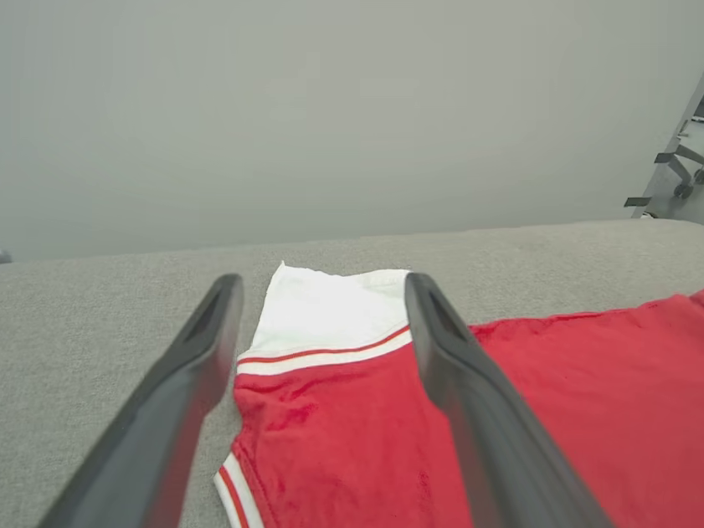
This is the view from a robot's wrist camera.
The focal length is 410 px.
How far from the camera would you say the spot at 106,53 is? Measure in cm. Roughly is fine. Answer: 46 cm
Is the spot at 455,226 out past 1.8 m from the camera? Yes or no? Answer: no
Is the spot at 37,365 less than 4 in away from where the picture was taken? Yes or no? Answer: no
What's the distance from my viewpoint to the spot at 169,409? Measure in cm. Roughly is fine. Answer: 7 cm
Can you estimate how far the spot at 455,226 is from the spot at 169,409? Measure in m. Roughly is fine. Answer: 0.74 m
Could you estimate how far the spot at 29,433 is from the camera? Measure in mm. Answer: 206 mm
